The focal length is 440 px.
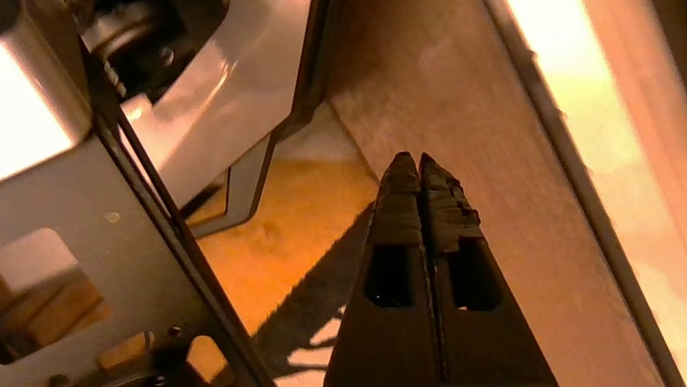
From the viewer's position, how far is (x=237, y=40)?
1.123 feet

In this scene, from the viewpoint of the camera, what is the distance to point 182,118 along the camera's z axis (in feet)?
1.25

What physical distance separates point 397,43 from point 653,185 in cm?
41.1

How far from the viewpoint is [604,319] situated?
2.055ft

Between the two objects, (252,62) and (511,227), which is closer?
(252,62)

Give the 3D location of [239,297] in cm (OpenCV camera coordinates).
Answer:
(-19.3, 19.4, 83.8)

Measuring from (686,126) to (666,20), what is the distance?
0.181 ft

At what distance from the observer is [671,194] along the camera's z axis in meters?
0.22

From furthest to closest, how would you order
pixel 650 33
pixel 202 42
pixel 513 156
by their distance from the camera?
pixel 513 156 > pixel 202 42 > pixel 650 33

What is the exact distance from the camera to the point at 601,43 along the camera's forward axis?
0.663 feet

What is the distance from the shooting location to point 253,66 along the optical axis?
1.148ft

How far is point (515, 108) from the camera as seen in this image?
1.795 feet

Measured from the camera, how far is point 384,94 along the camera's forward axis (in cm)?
60.3

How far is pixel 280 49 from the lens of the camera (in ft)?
1.11

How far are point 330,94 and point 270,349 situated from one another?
0.52 m

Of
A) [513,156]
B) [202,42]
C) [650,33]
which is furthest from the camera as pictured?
[513,156]

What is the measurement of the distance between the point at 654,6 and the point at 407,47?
0.39 meters

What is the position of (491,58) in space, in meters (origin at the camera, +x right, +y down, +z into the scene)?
(0.185, -0.168, 0.533)

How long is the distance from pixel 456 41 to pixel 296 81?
0.910ft

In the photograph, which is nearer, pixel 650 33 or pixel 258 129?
pixel 650 33

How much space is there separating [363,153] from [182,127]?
0.31 m

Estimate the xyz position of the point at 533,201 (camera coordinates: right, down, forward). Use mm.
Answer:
(264, 12, 590)

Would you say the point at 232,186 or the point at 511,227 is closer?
the point at 232,186
